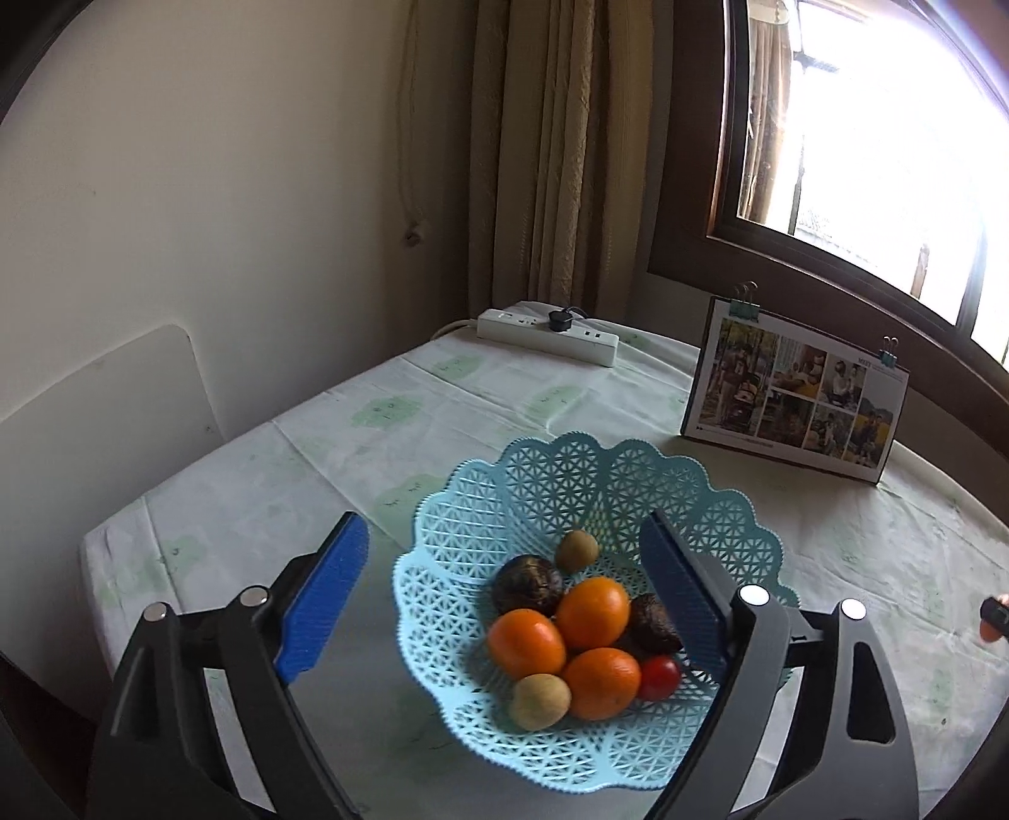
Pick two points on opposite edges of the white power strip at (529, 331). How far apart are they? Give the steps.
Actual size: about 18.6 cm
Endpoints: (477, 319), (616, 351)
Size in pixels = sqrt((616 - 477)^2 + (351 - 319)^2) = 143 px
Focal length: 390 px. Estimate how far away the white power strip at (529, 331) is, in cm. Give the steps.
Distance = focal length * actual size / size in pixels = 390 * 18.6 / 143 = 50.7 cm
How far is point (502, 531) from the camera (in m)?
0.234
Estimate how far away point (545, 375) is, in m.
0.437
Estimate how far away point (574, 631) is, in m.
0.166
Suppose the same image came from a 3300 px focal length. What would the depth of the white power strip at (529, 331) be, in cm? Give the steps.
Distance = focal length * actual size / size in pixels = 3300 * 18.6 / 143 = 429.2 cm
